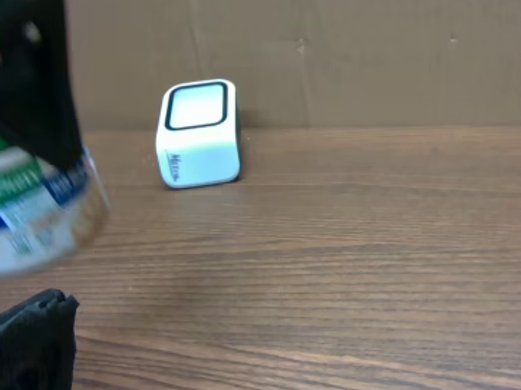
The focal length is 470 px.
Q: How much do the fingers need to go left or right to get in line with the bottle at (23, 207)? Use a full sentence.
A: Measured left/right from the fingertips, the bottle at (23, 207) sits 12.7 centimetres to the left.
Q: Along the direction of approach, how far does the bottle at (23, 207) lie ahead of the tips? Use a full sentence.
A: For the fingertips to be even with the bottle at (23, 207), the arm must advance 9.5 centimetres.
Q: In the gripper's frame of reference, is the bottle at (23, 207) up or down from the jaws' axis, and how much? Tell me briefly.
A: It's 3.4 centimetres down in the gripper's frame.
